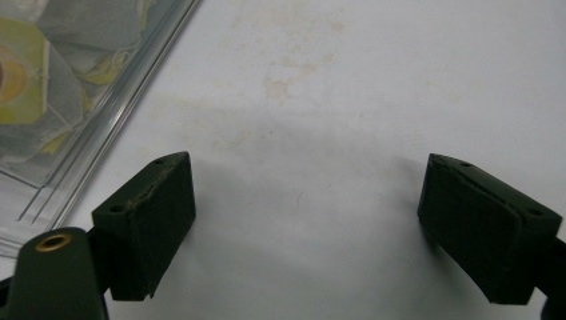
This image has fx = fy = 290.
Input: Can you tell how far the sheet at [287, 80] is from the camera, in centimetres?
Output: 13.1 centimetres
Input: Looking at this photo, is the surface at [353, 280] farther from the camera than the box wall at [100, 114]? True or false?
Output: false
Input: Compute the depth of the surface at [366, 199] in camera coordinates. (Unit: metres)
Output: 0.106 metres
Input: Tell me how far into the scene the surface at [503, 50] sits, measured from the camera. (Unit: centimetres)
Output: 14.1 centimetres
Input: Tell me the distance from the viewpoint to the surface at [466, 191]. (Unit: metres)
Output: 0.072 metres
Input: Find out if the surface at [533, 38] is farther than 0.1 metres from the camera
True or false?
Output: true
